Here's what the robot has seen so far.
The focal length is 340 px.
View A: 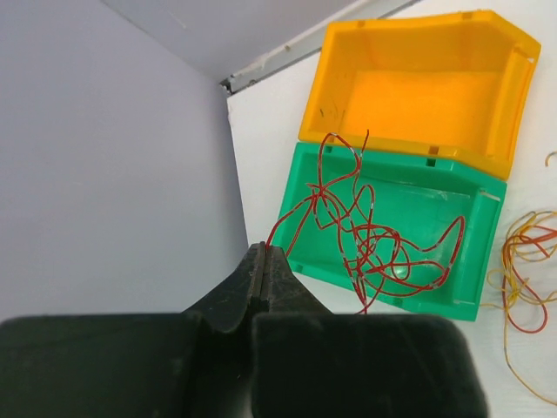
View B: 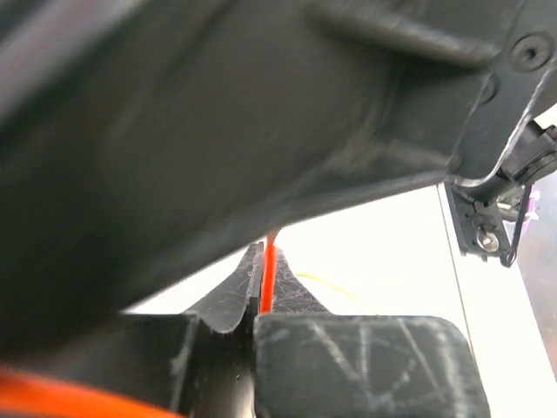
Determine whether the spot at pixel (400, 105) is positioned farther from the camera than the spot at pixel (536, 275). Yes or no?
no
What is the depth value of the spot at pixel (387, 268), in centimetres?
39.1 cm
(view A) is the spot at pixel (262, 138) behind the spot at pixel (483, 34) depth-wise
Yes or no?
yes
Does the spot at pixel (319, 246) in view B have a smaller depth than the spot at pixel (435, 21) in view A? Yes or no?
no
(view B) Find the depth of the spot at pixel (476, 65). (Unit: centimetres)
6.3 cm
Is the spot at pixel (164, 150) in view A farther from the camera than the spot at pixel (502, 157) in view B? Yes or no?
yes
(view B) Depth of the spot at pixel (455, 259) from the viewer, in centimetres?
42.0 cm
